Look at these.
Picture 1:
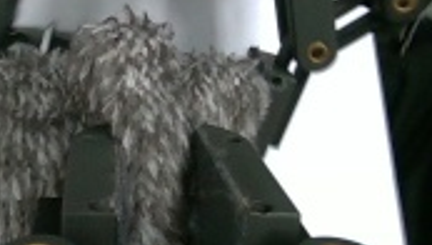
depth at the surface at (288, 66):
14.7cm
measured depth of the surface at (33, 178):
9.3cm
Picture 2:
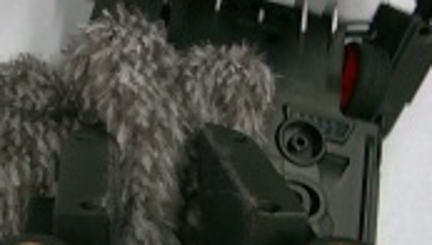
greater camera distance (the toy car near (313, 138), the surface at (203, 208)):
the toy car near (313, 138)
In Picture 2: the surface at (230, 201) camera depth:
7.8cm
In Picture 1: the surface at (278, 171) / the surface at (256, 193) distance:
10.7cm
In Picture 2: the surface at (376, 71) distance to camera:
13.6cm
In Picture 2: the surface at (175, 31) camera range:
12.2cm
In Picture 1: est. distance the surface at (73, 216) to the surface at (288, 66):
8.9cm
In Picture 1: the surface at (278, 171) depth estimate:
18.6cm
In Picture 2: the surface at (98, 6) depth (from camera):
13.4cm
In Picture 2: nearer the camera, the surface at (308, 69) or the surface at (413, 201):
the surface at (308, 69)
